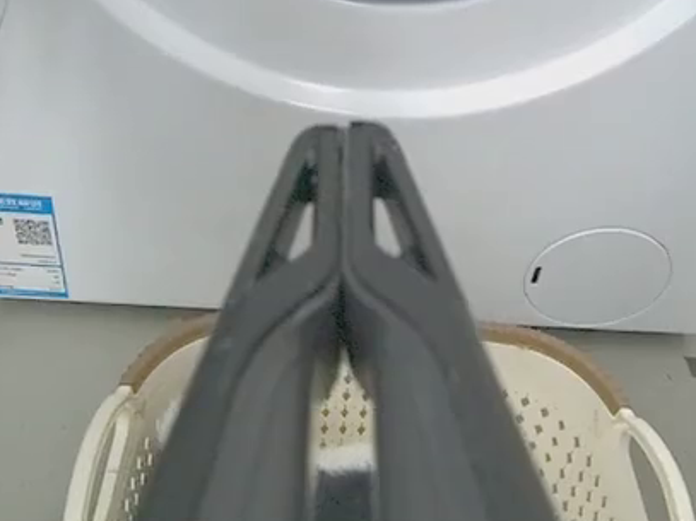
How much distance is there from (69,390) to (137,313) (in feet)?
0.270

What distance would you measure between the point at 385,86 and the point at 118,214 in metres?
0.216

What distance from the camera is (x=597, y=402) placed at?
51.4 centimetres

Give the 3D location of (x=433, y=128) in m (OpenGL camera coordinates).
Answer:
(0.056, 0.086, -0.552)

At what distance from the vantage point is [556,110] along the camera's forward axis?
54.1cm

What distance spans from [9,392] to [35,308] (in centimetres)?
7.8

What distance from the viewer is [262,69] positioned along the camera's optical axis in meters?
0.538

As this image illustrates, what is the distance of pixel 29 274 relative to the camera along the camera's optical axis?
0.657 meters

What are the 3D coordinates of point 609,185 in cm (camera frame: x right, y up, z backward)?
(18.3, 5.2, -58.8)

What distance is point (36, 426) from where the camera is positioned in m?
0.638

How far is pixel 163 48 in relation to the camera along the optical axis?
0.512 m

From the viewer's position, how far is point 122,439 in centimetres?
48.2

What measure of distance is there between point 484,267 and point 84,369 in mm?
316

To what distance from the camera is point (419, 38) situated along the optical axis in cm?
52.3

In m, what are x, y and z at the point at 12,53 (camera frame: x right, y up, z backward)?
(-0.211, 0.128, -0.513)

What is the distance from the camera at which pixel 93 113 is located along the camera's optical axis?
548 millimetres
